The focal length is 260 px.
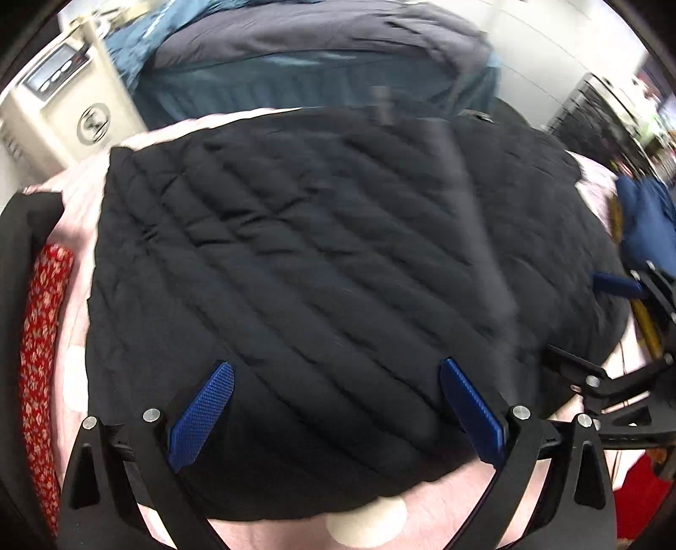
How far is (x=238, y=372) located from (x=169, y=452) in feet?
0.17

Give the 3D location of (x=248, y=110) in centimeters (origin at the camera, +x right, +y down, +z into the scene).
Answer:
(-29.2, -58.3, 68.1)

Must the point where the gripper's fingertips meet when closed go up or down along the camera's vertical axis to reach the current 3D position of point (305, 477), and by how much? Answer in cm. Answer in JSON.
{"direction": "down", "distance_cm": 4.4}

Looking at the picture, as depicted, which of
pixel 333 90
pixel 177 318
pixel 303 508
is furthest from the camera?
pixel 333 90

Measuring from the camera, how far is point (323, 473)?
87 millimetres

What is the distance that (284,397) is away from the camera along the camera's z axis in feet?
0.32

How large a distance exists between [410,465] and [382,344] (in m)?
0.06

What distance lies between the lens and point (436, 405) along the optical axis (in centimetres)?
9.6

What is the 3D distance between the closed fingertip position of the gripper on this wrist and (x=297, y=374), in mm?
34

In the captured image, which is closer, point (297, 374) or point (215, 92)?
point (297, 374)

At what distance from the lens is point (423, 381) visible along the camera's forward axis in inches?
3.89

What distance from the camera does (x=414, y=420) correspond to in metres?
0.09

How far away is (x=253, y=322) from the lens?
10.8 cm

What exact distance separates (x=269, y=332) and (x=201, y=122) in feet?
1.14

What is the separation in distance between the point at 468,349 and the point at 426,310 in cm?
2.6

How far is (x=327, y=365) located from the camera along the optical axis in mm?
102

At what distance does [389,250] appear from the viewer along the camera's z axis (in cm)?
11.8

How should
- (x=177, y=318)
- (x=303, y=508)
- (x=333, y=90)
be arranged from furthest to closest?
(x=333, y=90) > (x=177, y=318) > (x=303, y=508)

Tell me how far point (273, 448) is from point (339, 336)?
0.06 metres

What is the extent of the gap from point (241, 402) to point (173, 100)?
3.377 feet

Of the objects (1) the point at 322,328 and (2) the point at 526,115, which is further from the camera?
(2) the point at 526,115

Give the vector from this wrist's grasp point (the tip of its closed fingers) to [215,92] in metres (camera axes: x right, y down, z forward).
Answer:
(-0.395, -0.669, 0.469)

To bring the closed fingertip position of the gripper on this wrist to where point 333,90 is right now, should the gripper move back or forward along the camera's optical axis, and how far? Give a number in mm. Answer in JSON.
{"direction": "forward", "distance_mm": 453}

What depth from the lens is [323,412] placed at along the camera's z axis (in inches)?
3.75

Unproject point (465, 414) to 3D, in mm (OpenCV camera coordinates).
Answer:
(49, 48, 80)

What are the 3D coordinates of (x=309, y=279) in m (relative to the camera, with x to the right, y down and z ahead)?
(-0.012, -0.003, 0.114)

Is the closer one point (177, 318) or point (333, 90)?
point (177, 318)
